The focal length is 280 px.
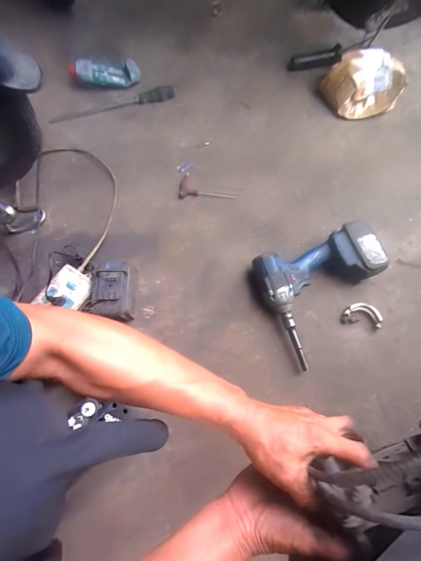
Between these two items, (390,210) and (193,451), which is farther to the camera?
(390,210)

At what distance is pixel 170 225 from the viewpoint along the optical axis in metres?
0.651

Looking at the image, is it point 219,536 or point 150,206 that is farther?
point 150,206

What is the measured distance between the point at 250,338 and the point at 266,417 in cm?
26.9

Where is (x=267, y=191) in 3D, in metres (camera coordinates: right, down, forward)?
(0.138, -0.217, 0.669)

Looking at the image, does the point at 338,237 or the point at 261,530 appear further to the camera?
the point at 338,237

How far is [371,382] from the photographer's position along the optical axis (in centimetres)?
52.7

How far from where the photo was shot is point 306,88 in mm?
741

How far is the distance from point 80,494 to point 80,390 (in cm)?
33.1

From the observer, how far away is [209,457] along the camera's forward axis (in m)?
0.489

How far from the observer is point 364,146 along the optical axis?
0.694 meters

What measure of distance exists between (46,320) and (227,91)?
2.316 feet

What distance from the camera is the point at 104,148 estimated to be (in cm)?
73.4

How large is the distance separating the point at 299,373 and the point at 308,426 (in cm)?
25.3

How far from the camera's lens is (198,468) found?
48.6 cm

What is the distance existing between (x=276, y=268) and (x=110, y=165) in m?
0.536

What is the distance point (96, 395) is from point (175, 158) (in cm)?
62.3

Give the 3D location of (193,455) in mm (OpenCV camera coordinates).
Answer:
(-30, 312, 490)

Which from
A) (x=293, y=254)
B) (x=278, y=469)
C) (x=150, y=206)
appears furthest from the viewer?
(x=150, y=206)

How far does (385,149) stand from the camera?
26.94 inches

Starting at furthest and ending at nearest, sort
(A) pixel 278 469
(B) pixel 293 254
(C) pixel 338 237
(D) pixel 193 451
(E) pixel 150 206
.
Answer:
(E) pixel 150 206 → (B) pixel 293 254 → (C) pixel 338 237 → (D) pixel 193 451 → (A) pixel 278 469

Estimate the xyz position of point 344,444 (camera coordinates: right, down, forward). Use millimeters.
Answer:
(130, 159, 266)

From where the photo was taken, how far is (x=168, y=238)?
2.111 feet
